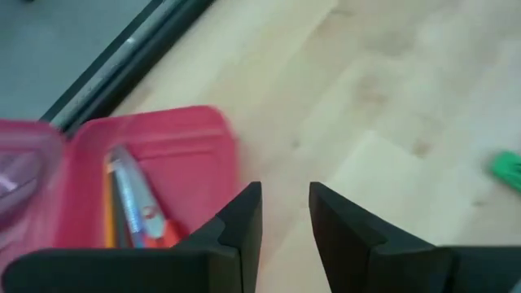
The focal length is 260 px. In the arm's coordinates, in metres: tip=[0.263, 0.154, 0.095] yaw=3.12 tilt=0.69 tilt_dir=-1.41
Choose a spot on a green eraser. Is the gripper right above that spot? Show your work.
Green eraser: at (505, 168)
Spot straight below the gripper: (296, 215)
Gap right in the picture ≈ 0.149 m
Gap up in the picture ≈ 0.028 m
Picture right, in the arm's axes = (cos(yaw), sin(yaw)) = (cos(3.12), sin(3.12)) = (-1.000, 0.022)
Picture up, in the arm's axes = (-sin(yaw), cos(yaw)) = (-0.022, -1.000)
Move = gap right * picture right + gap up * picture up = 0.149 * (-1.000, 0.022) + 0.028 * (-0.022, -1.000) = (-0.150, -0.025) m
New position = tip + move = (0.263, 0.154) + (-0.150, -0.025) = (0.113, 0.129) m
Distance to move = sqrt((-0.150)^2 + (-0.025)^2) = 0.152 m
Lined up (within 0.02 m)? 0.152 >= 0.02, so no
